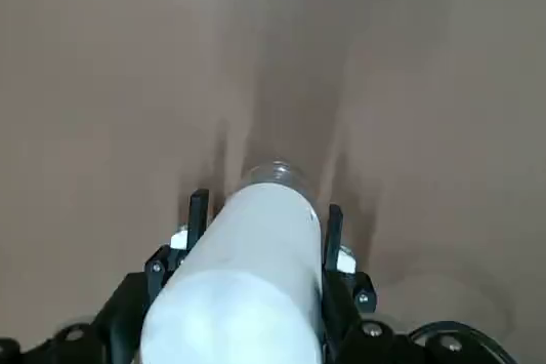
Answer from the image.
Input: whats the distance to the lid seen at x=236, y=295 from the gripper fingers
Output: 0.040 meters
